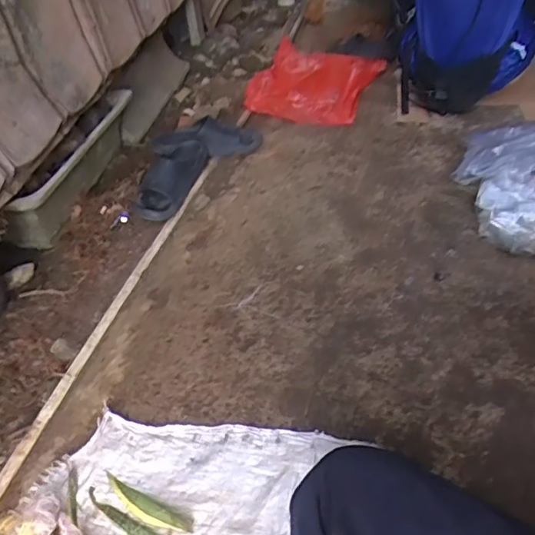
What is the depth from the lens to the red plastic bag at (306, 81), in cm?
158.3
